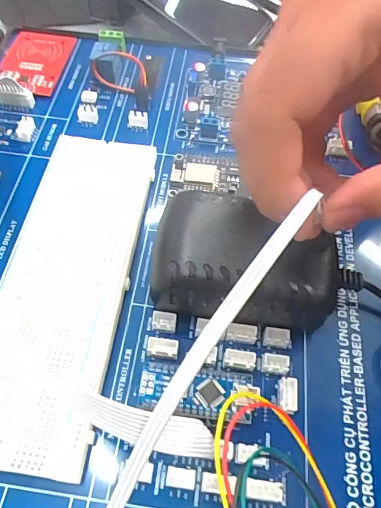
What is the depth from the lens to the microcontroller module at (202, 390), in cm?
17.0
